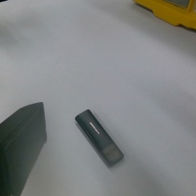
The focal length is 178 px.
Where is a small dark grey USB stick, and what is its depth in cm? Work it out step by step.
Pixel: (99, 137)
Endpoints: (79, 113), (117, 162)
Span in the image = √((117 − 79)² + (162 − 113)²) = 62 px
Actual span ≈ 6.2 cm
Depth = focal length × actual span ÷ span in the image = 178 × 6.2 ÷ 62 = 17.8 cm
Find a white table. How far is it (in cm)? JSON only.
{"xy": [139, 61], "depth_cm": 24.6}
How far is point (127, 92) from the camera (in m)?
0.211
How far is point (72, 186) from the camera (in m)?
0.149
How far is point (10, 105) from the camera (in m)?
0.210
